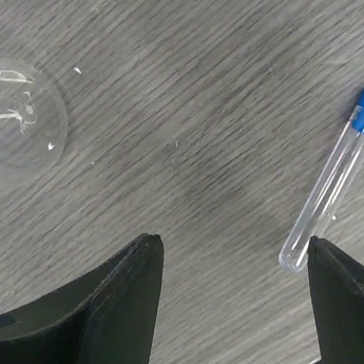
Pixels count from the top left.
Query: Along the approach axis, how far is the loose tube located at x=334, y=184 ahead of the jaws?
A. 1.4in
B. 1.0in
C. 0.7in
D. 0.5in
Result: A. 1.4in
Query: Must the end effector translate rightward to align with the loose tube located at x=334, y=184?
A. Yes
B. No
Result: A. Yes
